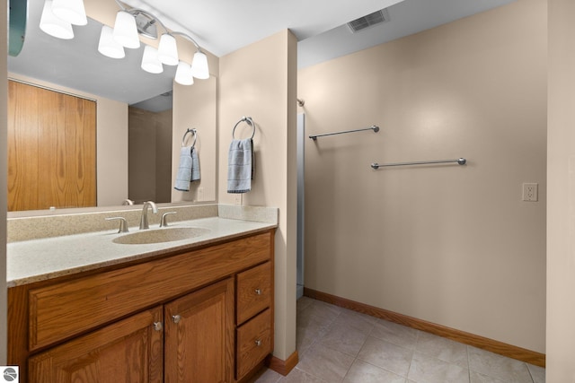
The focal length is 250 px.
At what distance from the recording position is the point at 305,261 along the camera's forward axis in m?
2.51

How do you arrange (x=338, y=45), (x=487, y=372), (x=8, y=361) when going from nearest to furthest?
1. (x=8, y=361)
2. (x=487, y=372)
3. (x=338, y=45)

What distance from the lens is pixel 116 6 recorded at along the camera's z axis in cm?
133

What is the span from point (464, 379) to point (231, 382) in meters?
1.35

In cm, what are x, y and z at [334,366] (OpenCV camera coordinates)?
(30, 111, 155)

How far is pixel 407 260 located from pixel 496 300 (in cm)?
58

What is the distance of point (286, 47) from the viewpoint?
151 centimetres

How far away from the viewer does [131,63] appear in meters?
1.43

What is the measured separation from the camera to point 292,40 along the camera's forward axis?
157 cm

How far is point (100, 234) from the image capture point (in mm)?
1202

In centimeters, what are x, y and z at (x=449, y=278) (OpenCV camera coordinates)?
(120, 64, 182)

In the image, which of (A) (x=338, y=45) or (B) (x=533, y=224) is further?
(A) (x=338, y=45)

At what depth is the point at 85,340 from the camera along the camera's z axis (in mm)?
747

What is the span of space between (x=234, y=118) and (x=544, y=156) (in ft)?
6.56

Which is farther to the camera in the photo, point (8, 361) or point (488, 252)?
point (488, 252)

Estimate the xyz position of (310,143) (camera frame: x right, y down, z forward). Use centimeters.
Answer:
(23, -48, 244)

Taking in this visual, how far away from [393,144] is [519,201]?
2.90 feet

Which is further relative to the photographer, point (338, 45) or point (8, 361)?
point (338, 45)

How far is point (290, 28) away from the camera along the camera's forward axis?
1.52m

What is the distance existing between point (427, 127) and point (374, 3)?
3.16 feet

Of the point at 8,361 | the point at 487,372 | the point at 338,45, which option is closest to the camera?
the point at 8,361

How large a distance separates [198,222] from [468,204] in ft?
6.15

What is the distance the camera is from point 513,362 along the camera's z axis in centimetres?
158
